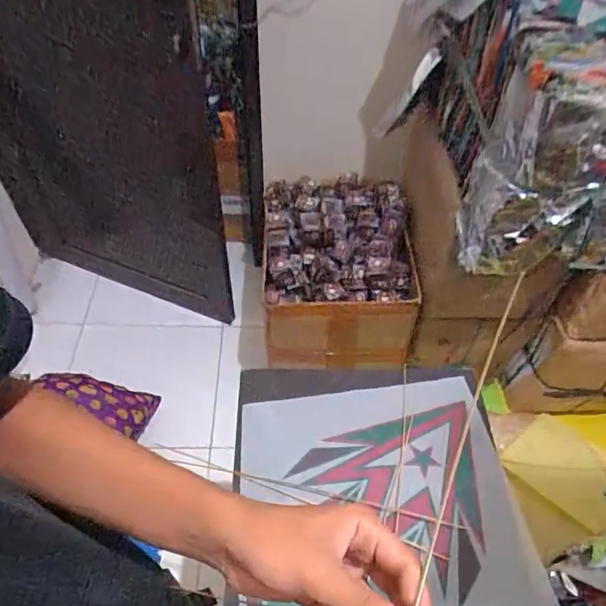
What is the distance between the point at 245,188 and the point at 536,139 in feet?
4.071

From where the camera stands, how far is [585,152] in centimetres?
89.1

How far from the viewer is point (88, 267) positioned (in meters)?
2.043

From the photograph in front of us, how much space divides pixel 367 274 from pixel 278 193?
436 millimetres

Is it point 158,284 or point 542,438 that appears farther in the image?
point 158,284

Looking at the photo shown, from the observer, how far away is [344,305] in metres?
1.339

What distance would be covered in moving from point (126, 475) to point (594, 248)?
1.052 metres

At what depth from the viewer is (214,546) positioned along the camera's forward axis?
294mm

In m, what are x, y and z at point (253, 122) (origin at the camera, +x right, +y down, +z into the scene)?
(-0.159, -0.562, 1.735)

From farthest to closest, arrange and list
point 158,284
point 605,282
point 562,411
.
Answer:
point 158,284 → point 562,411 → point 605,282

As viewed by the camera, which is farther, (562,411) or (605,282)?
(562,411)

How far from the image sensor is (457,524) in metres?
0.615

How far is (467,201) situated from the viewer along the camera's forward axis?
113.7cm

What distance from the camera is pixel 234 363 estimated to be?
184.7 cm

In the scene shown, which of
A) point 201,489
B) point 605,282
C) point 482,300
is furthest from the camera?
point 482,300

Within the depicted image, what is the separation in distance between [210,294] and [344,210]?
0.638 meters

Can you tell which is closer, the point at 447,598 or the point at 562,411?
the point at 447,598

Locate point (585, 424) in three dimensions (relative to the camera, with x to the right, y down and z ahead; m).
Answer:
(1.041, 0.457, 1.703)

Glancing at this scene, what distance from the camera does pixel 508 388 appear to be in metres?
1.607

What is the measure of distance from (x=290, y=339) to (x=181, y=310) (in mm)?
651

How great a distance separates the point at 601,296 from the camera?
1241mm

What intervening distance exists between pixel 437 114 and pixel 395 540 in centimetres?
123.1

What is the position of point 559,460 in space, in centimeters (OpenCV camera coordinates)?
(80.9, 50.3, 144.0)
